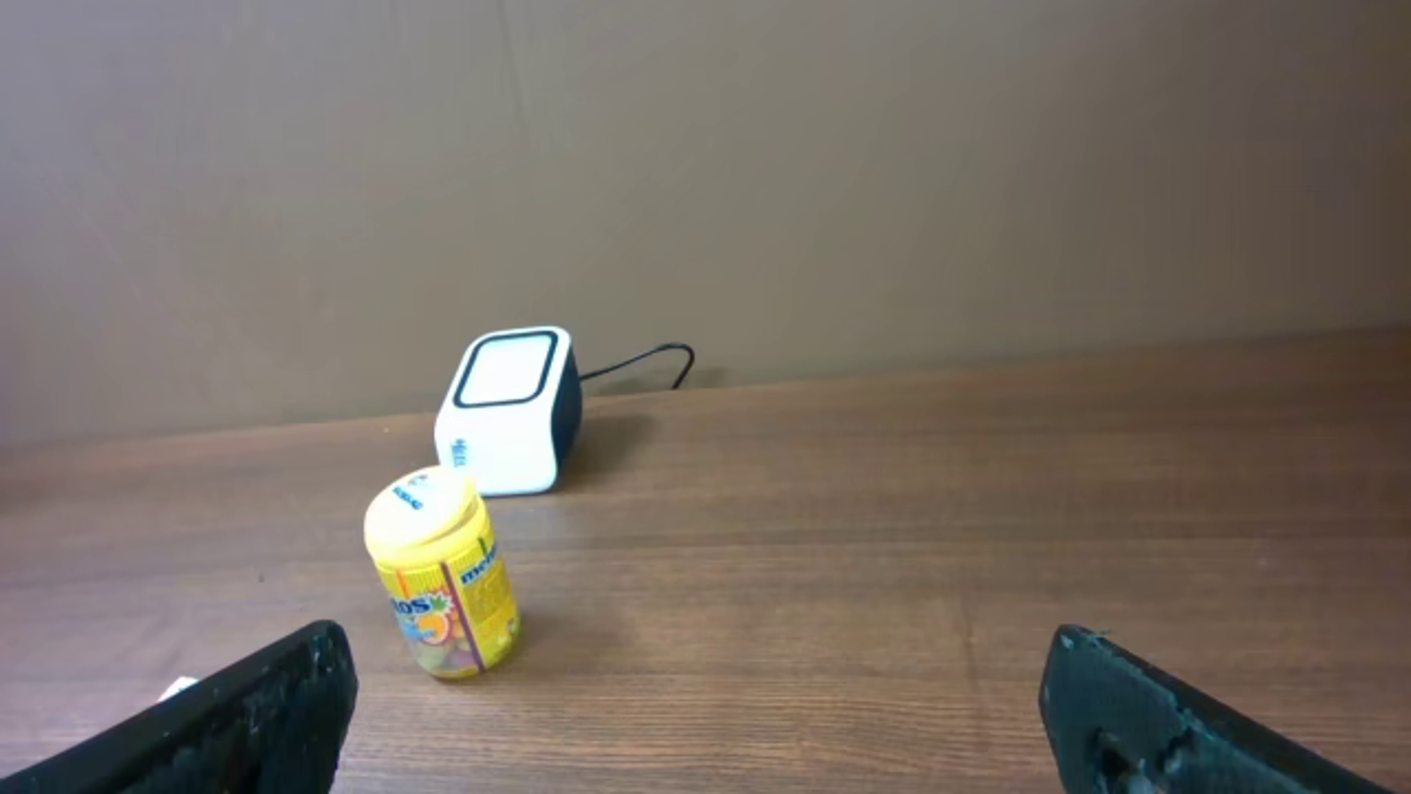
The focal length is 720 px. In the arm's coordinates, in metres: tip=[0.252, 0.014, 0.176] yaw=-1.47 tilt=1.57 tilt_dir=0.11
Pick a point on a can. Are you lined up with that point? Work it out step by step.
Can: pixel (428, 532)
Spot straight below the gripper: below the image
Offset right in the image ≈ -0.142 m
Offset up in the image ≈ 0.197 m
Image right, in the arm's axes = (cos(yaw), sin(yaw)) = (cos(-1.47), sin(-1.47)) = (0.101, -0.995)
Image up, in the arm's axes = (-sin(yaw), cos(yaw)) = (0.995, 0.101)
Move = offset right · image right + offset up · image up = -0.142 · (0.101, -0.995) + 0.197 · (0.995, 0.101) = (0.182, 0.161) m
Target = tip + move = (0.252, 0.014) + (0.182, 0.161) = (0.434, 0.175) m
Length of the move = √(0.182² + 0.161²) = 0.243 m
Lined up (within 0.02 m)? 0.243 ≥ 0.02, so no
